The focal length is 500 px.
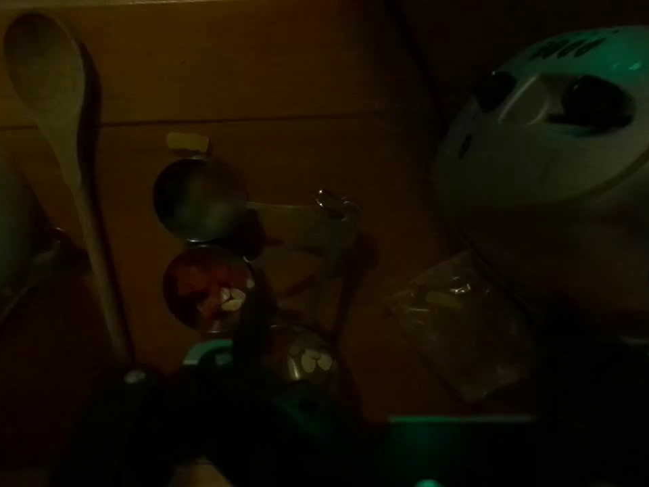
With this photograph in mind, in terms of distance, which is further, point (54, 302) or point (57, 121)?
point (54, 302)

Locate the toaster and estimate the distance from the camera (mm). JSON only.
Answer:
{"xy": [559, 162], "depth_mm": 232}

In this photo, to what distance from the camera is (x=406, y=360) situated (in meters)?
0.429

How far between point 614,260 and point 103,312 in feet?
1.214

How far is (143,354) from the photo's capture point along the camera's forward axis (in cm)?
42.8

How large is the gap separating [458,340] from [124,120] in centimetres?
31.2

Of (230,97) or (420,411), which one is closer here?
(230,97)

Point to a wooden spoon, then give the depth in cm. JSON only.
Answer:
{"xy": [42, 64], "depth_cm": 34.4}

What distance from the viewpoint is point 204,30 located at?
1.144 feet

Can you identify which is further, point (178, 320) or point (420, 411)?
point (420, 411)

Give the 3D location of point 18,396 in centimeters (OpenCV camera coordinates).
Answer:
(-27.3, 13.6, 43.5)

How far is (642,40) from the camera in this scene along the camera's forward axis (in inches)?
9.06

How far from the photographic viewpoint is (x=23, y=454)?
1.490ft

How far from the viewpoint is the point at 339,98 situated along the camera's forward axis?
1.191ft

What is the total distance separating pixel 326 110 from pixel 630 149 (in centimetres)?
21.0

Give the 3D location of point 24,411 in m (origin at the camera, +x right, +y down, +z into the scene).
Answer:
(-0.271, 0.152, 0.440)

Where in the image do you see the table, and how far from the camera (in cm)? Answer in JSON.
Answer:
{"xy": [282, 81], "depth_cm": 35.9}

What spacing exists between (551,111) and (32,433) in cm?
49.3

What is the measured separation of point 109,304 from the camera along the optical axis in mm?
404

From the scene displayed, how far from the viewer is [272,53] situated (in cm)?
35.4
